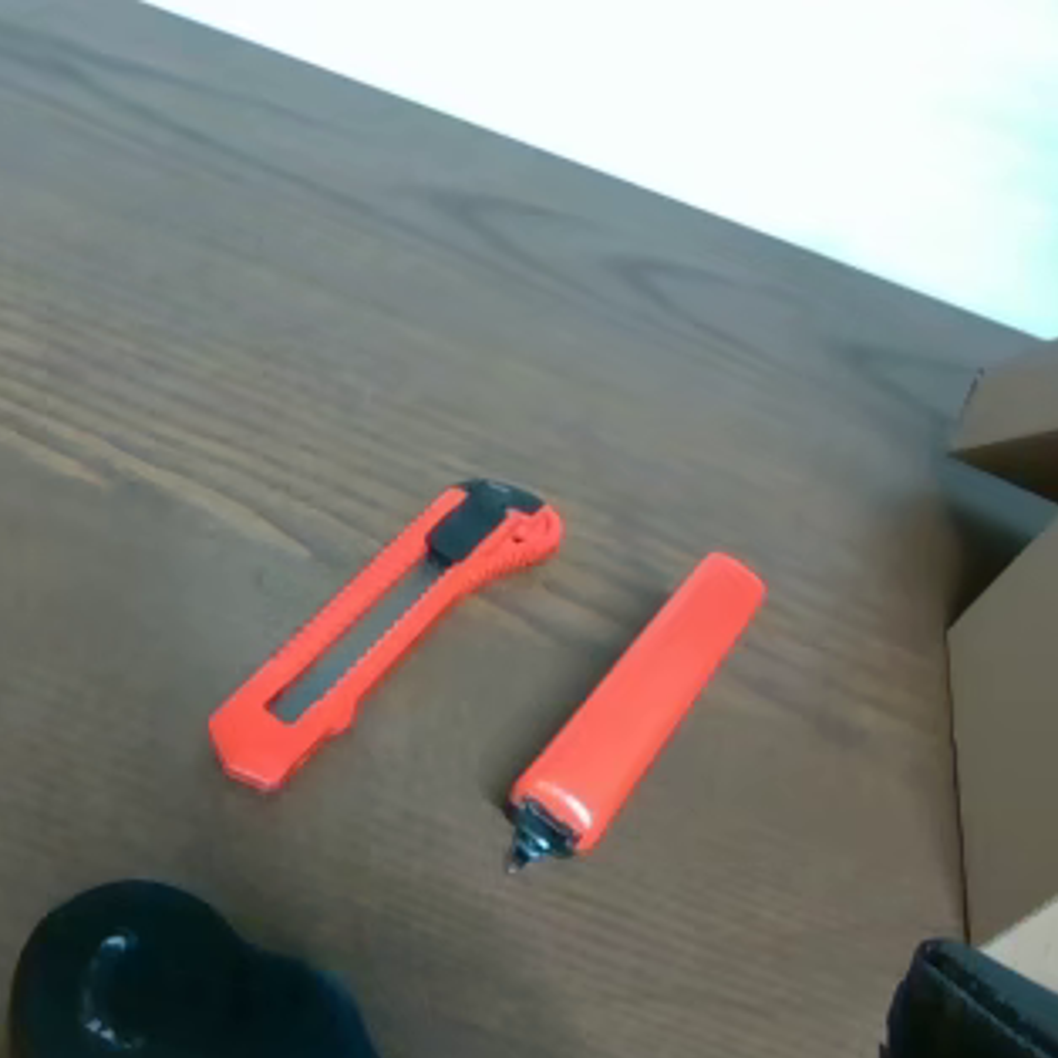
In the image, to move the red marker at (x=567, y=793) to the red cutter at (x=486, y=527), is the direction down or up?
up
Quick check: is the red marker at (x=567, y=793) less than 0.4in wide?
no
